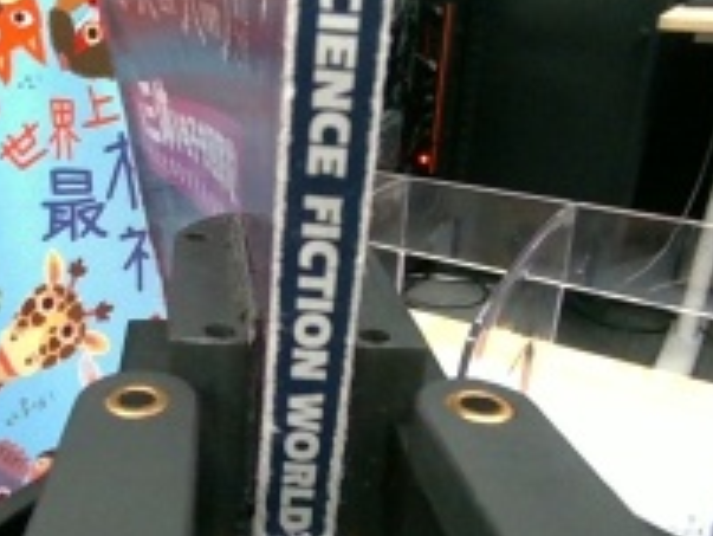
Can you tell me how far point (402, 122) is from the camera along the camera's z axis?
199.3 centimetres

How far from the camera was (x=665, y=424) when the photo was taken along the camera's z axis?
438 mm

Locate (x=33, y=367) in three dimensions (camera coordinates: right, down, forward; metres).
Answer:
(-0.119, 0.037, 0.269)

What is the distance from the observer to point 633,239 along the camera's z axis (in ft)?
1.177

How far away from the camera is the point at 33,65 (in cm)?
24.5

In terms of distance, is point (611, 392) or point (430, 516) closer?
point (430, 516)

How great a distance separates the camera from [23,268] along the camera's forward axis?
0.844ft

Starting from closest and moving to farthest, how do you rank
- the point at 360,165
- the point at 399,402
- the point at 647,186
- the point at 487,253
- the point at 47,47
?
the point at 360,165 < the point at 399,402 < the point at 47,47 < the point at 487,253 < the point at 647,186

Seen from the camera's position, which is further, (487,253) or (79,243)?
(487,253)

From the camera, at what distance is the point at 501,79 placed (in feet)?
6.157

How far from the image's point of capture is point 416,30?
2.015 m

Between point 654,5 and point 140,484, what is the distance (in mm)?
1648

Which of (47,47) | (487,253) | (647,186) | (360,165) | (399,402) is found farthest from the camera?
(647,186)

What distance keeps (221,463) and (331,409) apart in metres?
0.018

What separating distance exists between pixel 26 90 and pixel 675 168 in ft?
5.629

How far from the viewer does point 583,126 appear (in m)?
1.680

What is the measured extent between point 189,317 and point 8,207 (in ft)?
0.646

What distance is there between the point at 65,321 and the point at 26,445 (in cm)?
4.9

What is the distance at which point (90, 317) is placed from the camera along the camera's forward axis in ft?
0.933

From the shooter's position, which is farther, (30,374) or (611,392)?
(611,392)

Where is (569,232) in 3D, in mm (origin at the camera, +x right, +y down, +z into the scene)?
(91, -16, 366)

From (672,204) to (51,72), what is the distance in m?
1.747

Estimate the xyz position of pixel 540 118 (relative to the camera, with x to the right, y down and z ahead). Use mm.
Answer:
(386, -324, 1776)
